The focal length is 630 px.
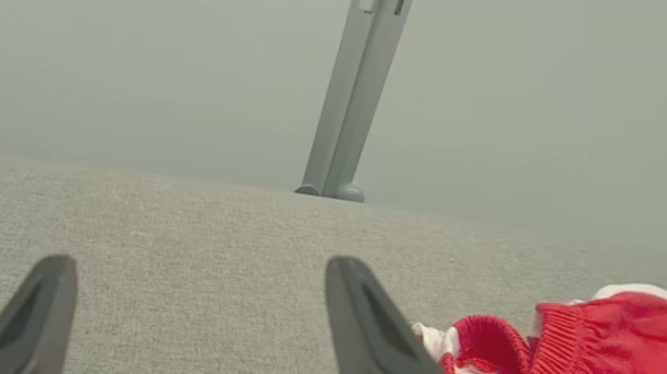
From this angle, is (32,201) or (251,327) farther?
(32,201)

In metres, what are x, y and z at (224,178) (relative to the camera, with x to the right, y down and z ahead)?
(-0.139, -0.013, 0.807)

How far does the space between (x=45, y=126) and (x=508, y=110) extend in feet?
1.924

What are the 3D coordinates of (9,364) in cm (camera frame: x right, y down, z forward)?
(-4.0, 2.2, 7.0)

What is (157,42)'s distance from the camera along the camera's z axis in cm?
71.5

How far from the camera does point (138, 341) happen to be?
0.271 metres

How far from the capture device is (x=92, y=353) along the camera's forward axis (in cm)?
25.5

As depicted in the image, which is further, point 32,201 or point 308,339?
point 32,201

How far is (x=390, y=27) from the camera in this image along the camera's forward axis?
78.6cm

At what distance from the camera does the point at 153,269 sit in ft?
1.066

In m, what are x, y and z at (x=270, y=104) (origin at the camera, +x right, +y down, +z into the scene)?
(-0.077, -0.103, 0.782)

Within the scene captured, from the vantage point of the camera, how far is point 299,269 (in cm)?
36.8

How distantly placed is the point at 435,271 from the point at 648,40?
59.8cm

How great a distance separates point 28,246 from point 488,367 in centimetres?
23.9

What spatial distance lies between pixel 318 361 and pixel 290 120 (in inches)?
20.92

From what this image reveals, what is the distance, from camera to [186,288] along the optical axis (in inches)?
12.54

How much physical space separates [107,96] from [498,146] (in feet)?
1.676

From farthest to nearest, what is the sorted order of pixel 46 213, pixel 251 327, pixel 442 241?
pixel 442 241 → pixel 46 213 → pixel 251 327

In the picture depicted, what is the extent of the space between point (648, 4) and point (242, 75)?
1.604ft

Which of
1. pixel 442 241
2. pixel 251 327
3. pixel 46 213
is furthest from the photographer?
pixel 442 241

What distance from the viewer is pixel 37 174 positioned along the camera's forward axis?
0.401m

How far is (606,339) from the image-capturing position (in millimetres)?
293

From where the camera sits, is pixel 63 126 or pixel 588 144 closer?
pixel 63 126
